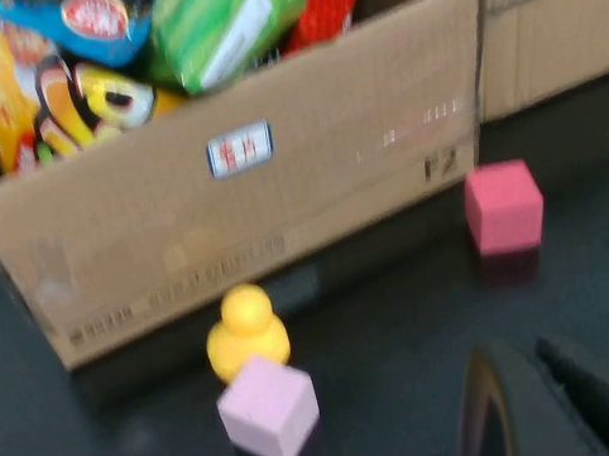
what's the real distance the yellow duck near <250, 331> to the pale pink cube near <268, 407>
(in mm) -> roughly 53 mm
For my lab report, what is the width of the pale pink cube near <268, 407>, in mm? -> roughly 52 mm
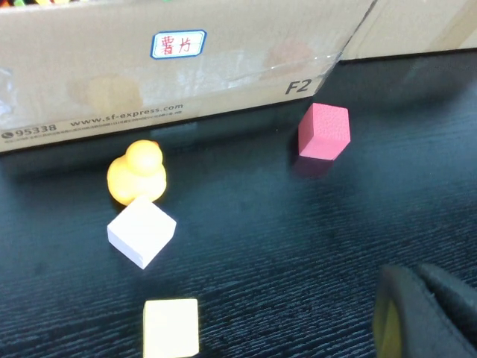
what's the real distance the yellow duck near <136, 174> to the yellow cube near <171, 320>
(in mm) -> roughly 119 mm
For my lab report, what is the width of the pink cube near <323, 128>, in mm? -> roughly 51 mm
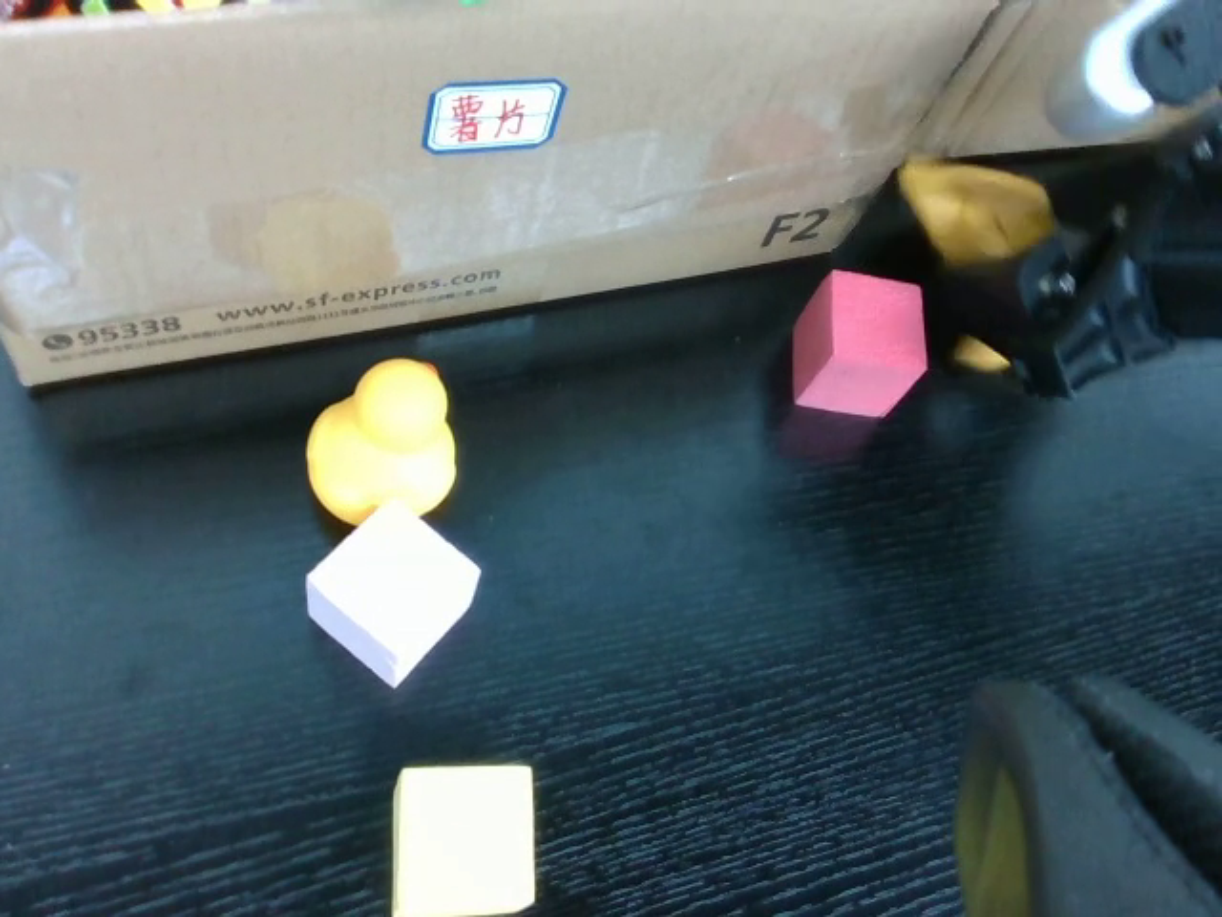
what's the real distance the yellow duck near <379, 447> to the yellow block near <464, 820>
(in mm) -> roughly 120 mm
